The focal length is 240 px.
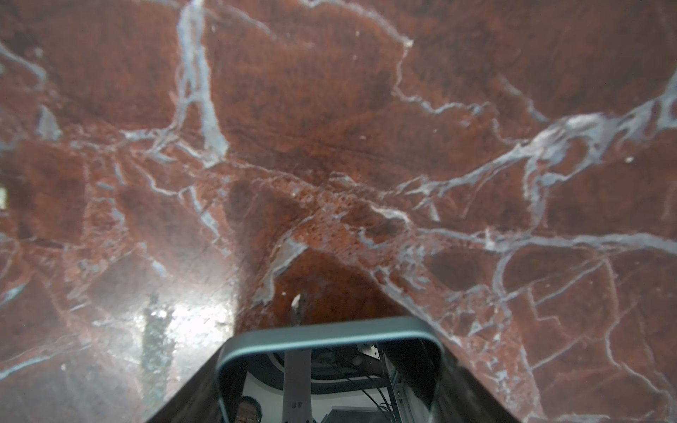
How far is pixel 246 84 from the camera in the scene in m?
0.074

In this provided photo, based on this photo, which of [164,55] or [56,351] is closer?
[164,55]

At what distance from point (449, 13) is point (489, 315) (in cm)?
10.7

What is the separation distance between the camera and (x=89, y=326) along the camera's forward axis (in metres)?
0.091

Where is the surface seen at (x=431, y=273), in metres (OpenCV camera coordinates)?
(0.040, 0.022, 0.095)

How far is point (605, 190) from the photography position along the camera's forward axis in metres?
0.091

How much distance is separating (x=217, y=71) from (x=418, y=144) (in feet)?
0.223

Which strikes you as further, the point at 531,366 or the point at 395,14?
the point at 531,366

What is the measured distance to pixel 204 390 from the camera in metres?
0.062

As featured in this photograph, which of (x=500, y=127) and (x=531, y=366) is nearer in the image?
(x=500, y=127)

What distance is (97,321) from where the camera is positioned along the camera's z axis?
90 mm

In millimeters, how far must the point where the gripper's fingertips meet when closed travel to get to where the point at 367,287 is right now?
28

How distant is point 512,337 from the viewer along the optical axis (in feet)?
0.347

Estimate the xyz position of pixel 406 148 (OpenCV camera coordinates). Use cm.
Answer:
(2.7, -2.1, 8.2)

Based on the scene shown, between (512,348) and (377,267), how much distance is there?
0.246 ft

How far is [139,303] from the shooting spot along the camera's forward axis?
0.090 meters

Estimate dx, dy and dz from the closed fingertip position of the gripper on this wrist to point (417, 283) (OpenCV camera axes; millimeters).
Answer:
(36, -24, 1)

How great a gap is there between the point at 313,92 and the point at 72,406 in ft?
0.502

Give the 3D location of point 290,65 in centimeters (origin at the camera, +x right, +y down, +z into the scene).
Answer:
(-1.2, -4.3, 7.4)

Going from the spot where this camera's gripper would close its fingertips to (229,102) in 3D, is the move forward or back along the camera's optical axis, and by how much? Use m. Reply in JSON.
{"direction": "back", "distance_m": 0.019}

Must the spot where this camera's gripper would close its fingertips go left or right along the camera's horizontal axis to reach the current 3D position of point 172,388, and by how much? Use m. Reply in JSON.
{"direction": "left", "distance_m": 0.065}

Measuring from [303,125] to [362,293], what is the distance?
6.3cm

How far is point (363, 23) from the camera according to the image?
72 millimetres

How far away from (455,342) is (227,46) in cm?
13.5

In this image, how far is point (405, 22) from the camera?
73 millimetres
